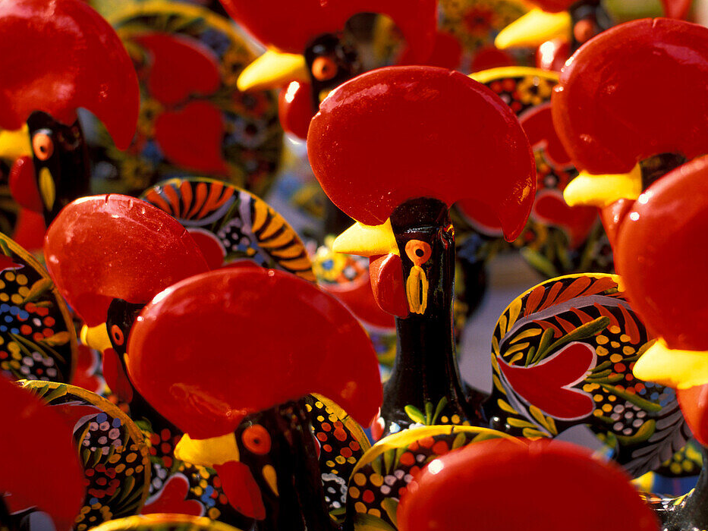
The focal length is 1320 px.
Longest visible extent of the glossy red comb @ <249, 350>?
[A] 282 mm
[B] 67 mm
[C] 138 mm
B
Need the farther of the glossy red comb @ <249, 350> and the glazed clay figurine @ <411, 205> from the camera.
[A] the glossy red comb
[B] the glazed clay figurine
B
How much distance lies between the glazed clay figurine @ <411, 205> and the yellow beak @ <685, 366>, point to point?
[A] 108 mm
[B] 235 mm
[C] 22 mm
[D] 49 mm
A
